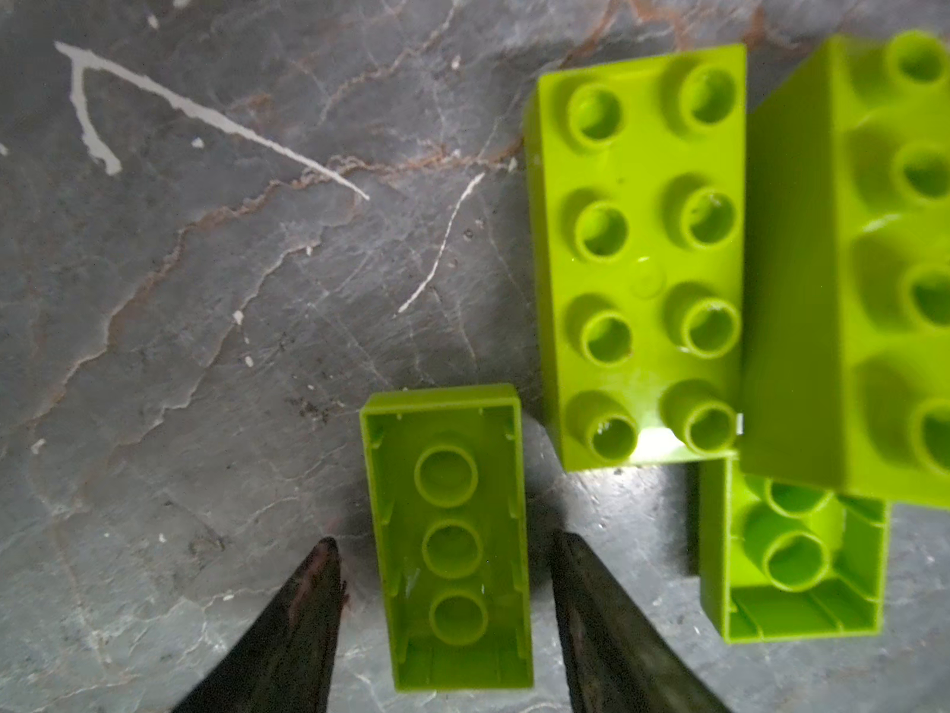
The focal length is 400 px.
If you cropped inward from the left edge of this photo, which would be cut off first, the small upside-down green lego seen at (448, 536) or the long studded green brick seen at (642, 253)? The small upside-down green lego
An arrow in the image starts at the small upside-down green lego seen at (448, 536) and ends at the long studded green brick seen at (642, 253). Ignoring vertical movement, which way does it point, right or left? Right
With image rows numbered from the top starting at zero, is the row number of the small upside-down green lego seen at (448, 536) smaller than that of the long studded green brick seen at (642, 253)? No
